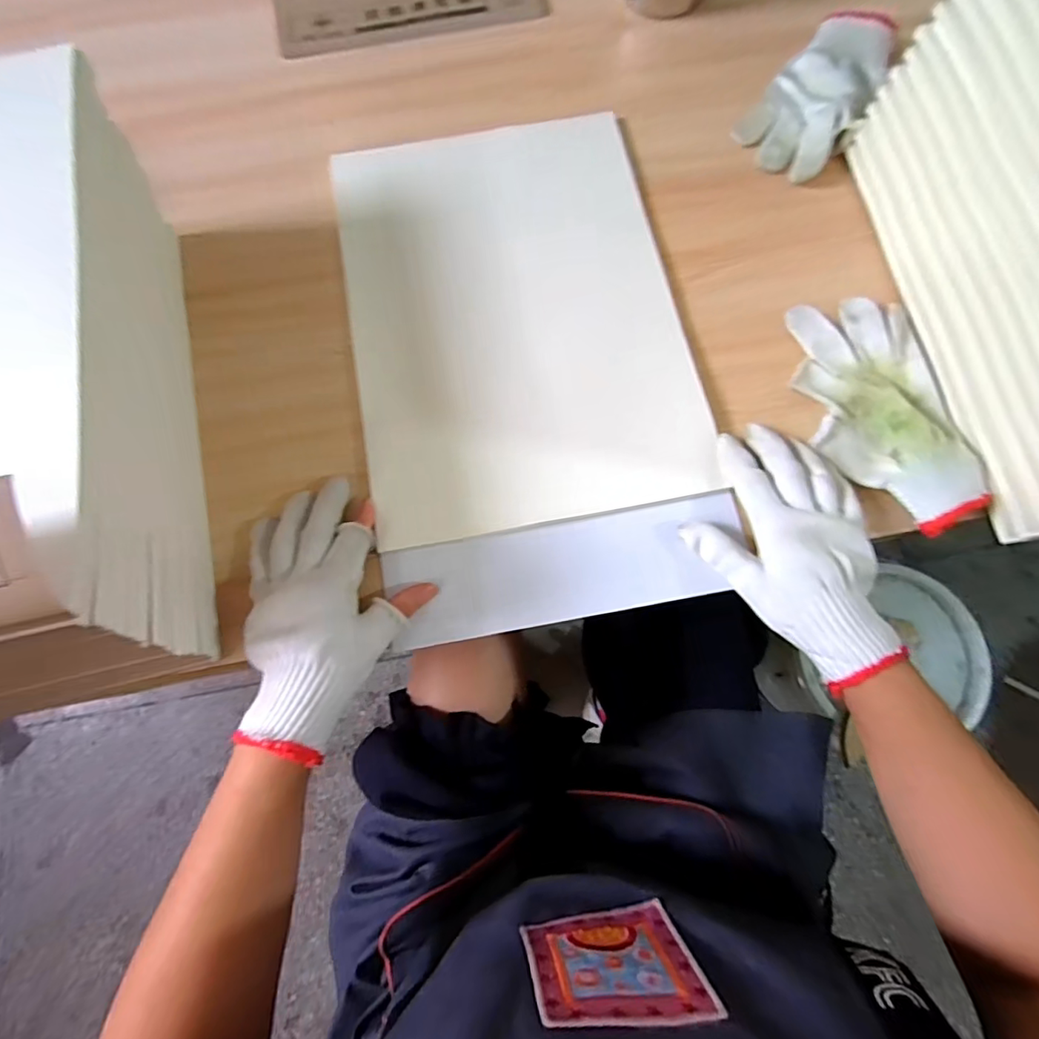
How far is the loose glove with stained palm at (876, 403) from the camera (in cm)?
40.5
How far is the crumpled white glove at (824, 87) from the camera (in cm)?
48.5
